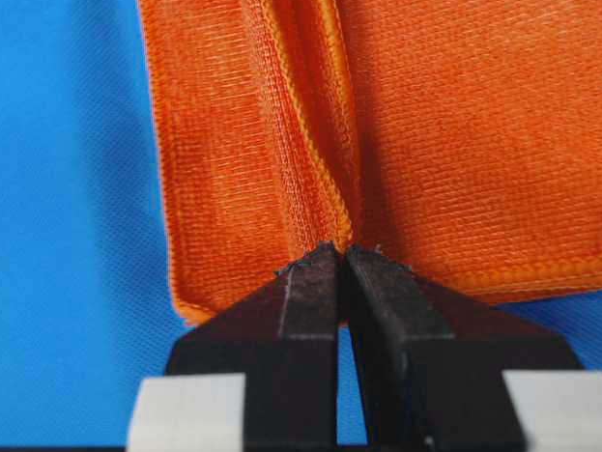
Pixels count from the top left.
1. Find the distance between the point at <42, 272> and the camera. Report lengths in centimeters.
From the viewpoint of this photo, the point at <42, 272> is 18.9 cm away.
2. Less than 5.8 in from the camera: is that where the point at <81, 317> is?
no
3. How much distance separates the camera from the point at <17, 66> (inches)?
The depth of the point at <17, 66> is 7.6 in.
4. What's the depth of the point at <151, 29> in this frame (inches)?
The estimated depth of the point at <151, 29> from the camera is 7.2 in.
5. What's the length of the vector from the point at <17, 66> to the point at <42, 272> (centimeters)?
Between the point at <17, 66> and the point at <42, 272>, the distance is 6.4 cm.
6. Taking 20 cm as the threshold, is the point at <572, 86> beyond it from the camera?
no
